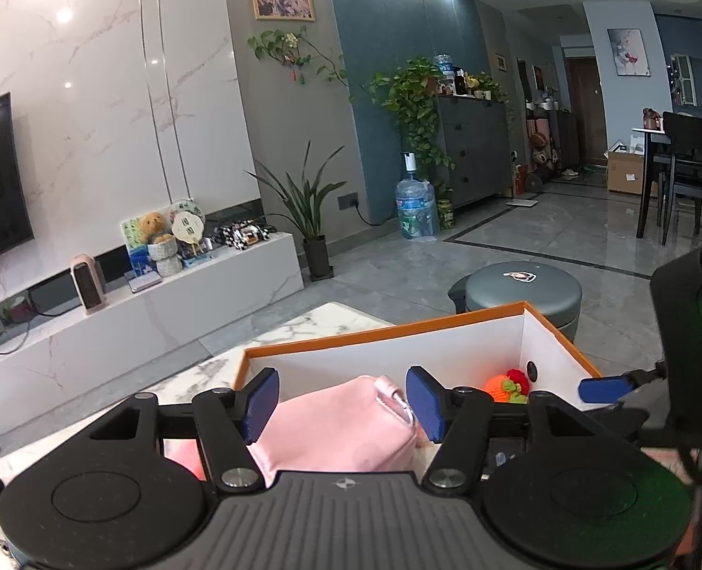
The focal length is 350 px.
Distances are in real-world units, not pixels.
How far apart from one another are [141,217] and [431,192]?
1.699 metres

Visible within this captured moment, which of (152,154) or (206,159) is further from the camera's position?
(206,159)

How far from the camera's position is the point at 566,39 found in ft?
13.342

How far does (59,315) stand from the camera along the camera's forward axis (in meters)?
1.204

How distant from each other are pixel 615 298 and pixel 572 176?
3.776 m

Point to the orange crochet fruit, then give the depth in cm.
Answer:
(507, 385), 31.8 cm

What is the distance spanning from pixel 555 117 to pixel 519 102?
0.797 meters

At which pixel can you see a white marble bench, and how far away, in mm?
[323, 322], 602 mm

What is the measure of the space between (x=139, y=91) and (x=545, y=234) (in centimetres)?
248.5

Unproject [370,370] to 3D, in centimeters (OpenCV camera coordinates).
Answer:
(1.9, 8.4, 34.0)

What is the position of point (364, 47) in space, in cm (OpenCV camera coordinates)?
(10.0, -165.7, 205.5)

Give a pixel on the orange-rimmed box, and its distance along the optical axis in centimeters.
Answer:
(461, 322), 32.7 centimeters

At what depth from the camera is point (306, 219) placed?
182.6cm

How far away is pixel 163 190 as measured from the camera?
1.481 meters

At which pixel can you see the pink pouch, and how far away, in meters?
(343, 429), 0.214 meters

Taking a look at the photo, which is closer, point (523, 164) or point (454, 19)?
point (454, 19)

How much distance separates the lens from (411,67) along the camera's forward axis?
2150mm

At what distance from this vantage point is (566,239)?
191.2 centimetres

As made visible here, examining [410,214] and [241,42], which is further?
[410,214]

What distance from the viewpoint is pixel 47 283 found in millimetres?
1172

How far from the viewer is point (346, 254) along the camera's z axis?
2.232 m
